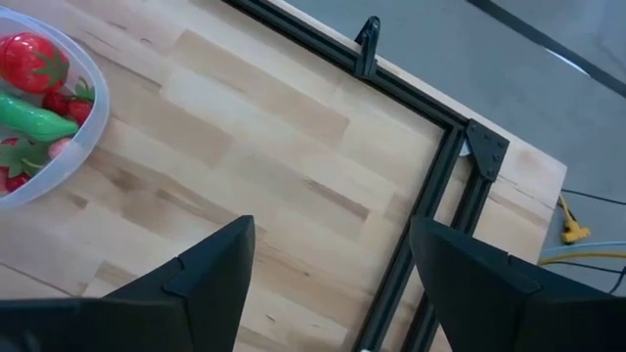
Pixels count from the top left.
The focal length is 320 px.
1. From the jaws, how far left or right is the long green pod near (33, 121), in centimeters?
Left 26.3 centimeters.
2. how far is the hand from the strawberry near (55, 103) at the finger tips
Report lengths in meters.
0.337 meters.
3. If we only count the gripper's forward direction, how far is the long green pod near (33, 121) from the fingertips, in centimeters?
18.8 centimeters.
